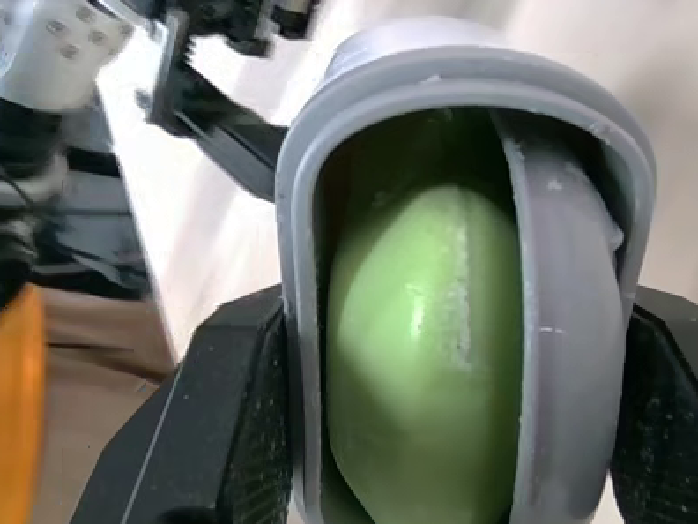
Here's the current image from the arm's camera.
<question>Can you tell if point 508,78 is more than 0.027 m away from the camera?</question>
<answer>Yes.</answer>
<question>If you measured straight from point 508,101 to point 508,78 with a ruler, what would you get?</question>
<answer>About 0.002 m.</answer>
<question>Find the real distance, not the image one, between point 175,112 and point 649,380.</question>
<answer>About 0.171 m.</answer>
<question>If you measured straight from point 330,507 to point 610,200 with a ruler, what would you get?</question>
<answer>About 0.049 m.</answer>
